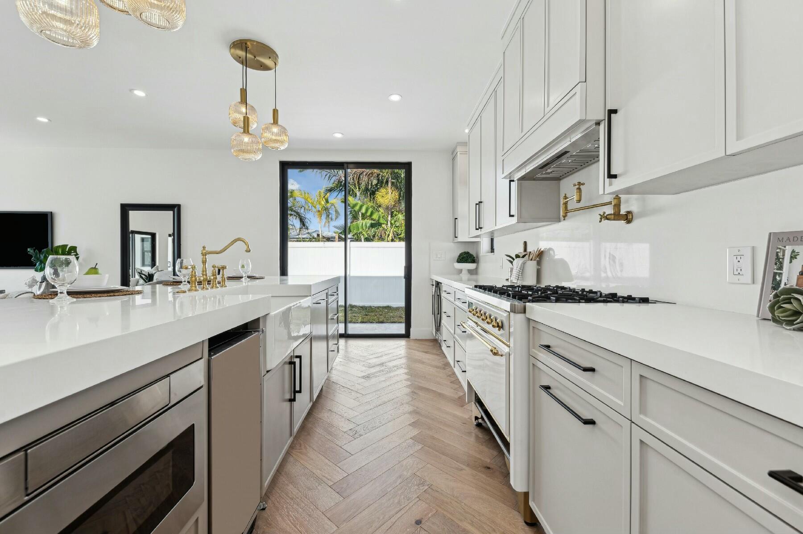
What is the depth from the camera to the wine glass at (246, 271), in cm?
267.7
